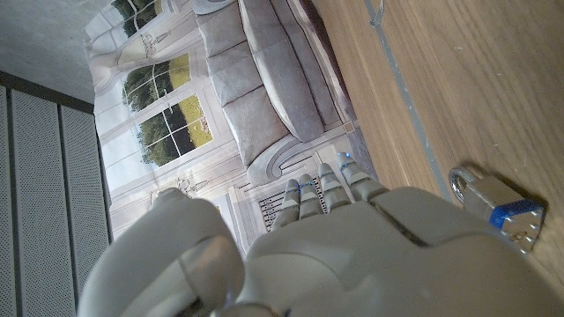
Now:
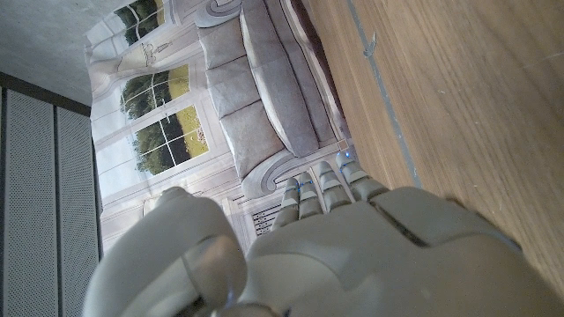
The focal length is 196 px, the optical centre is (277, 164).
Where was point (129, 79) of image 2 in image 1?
[130, 71]
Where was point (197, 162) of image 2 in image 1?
[202, 151]
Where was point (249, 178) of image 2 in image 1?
[255, 165]
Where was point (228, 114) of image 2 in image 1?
[231, 101]
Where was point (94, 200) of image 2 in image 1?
[102, 194]
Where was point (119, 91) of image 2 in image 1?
[120, 83]
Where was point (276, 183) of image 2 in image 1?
[281, 169]
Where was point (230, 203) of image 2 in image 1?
[236, 191]
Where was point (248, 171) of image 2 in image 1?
[253, 158]
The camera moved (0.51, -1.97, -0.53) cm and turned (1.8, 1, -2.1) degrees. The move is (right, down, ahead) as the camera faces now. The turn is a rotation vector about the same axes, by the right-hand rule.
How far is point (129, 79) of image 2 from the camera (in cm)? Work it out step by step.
Same point in image 1: (130, 71)
Lens distortion: small, but non-square pixels can throw off triangulation
Depth by eye ≈ 69.7 cm
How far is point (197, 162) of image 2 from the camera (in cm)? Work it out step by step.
Same point in image 1: (202, 151)
Lens distortion: small
Without the rotation = (202, 151) rotated by (-1.8, -1, 2.1) degrees = (199, 154)
Shift in y = 154 - 162 = -8 px, too small to triangulate
Depth by eye ≈ 61.8 cm
